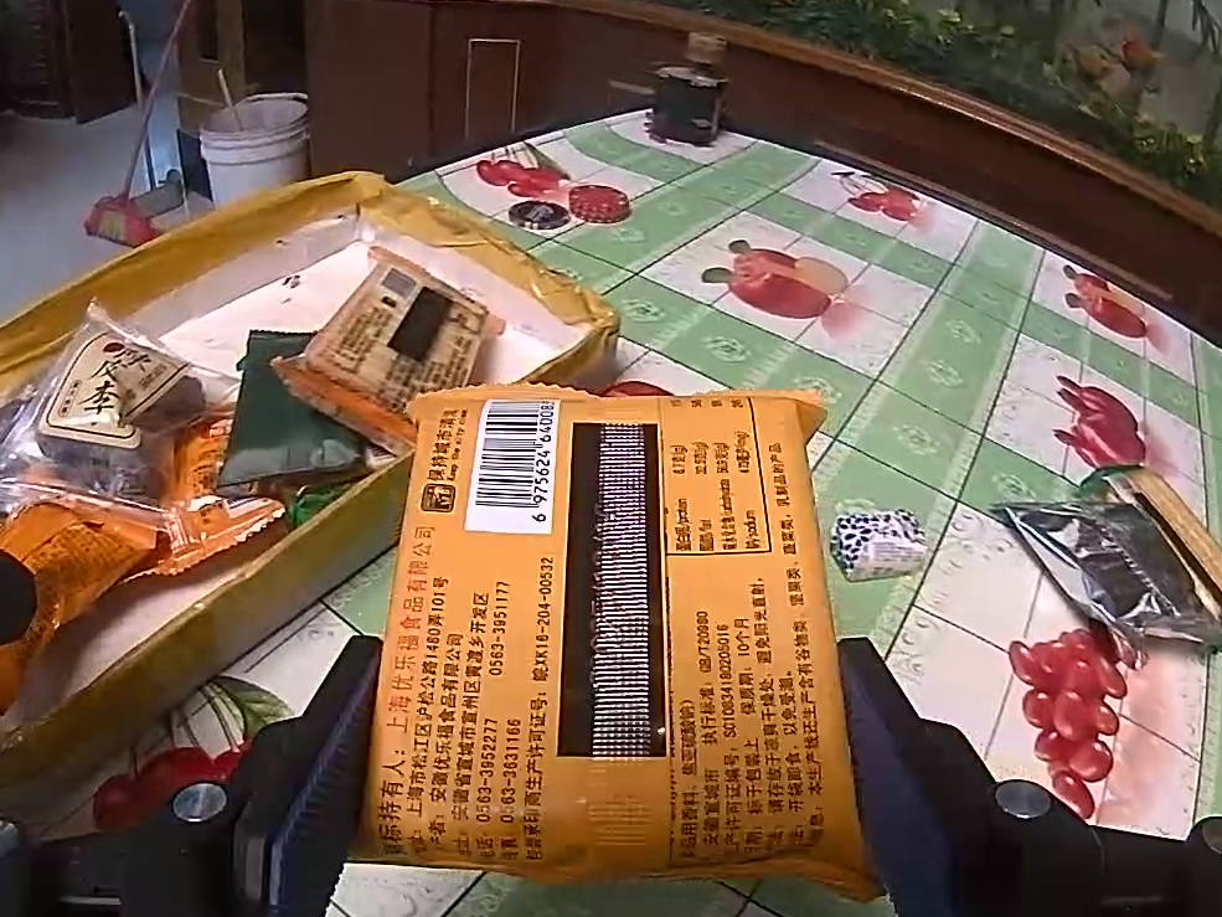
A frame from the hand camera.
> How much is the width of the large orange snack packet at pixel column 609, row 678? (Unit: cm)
6.7 cm
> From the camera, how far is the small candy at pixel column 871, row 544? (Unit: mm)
258 mm
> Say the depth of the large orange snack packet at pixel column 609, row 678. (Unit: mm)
105 mm
